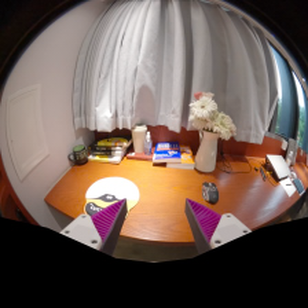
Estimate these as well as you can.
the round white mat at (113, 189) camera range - 18.8 inches
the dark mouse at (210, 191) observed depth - 16.6 inches
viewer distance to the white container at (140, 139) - 26.6 inches
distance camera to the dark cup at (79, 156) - 23.1 inches
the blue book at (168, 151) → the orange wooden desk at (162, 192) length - 10.4 inches
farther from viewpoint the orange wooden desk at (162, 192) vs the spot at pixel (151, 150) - The spot at pixel (151, 150)
